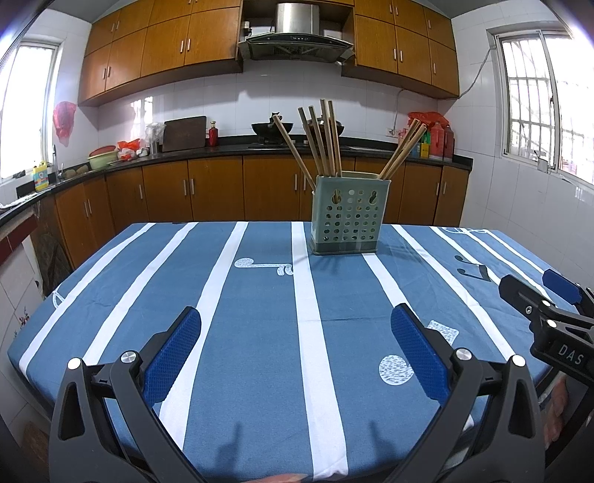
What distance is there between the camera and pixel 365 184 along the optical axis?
1.202 feet

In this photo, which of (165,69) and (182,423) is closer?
(182,423)

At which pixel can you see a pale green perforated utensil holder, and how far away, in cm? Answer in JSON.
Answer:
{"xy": [349, 217], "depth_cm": 39.5}

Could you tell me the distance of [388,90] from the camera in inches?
68.86

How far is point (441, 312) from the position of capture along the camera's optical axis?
268mm

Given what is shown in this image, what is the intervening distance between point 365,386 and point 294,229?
1.270 ft

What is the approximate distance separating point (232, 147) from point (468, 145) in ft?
6.772

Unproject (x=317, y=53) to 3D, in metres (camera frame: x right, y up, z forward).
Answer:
(0.178, 1.533, 1.400)

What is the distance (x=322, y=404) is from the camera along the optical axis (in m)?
0.165

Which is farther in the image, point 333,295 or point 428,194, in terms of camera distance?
point 428,194

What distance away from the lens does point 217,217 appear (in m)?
1.544

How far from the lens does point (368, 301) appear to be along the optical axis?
0.298 m

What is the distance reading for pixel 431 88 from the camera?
1505 mm

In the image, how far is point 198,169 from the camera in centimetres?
137.9

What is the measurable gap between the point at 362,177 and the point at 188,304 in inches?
14.53

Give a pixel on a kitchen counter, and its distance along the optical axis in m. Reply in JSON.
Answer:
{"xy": [223, 149], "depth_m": 1.465}

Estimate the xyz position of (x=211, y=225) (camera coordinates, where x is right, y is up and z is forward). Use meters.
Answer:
(-0.206, 0.039, 0.531)

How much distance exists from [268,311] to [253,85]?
2026 mm

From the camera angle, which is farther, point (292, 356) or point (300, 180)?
point (300, 180)
